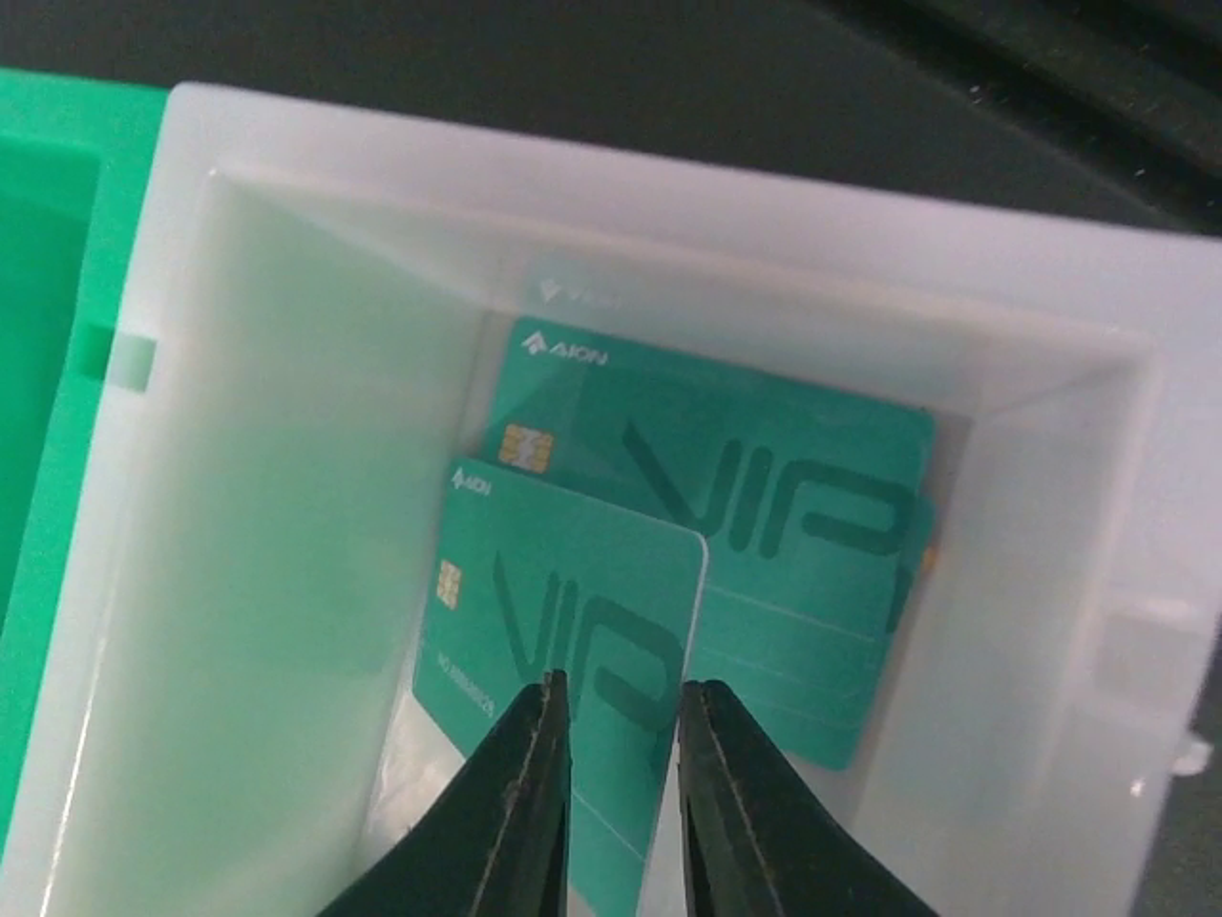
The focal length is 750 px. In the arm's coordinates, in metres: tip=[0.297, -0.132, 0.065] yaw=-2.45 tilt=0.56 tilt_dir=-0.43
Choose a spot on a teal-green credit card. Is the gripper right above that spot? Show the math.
Teal-green credit card: pixel (554, 577)
Spot straight below the gripper: (643, 700)
Offset right in the image ~ -0.021 m
Offset up in the image ~ 0.015 m
Image right, in the arm's axes = (cos(yaw), sin(yaw)) = (cos(-2.45), sin(-2.45)) = (-0.770, -0.638)
Image up, in the arm's axes = (-sin(yaw), cos(yaw)) = (0.638, -0.770)
Move = offset right * image right + offset up * image up = -0.021 * (-0.770, -0.638) + 0.015 * (0.638, -0.770) = (0.026, 0.002) m
Target = tip + move = (0.297, -0.132) + (0.026, 0.002) = (0.323, -0.130) m
Distance to move = sqrt(0.026**2 + 0.002**2) = 0.026 m
Lined up (within 0.02 m)? 0.026 >= 0.02, so no
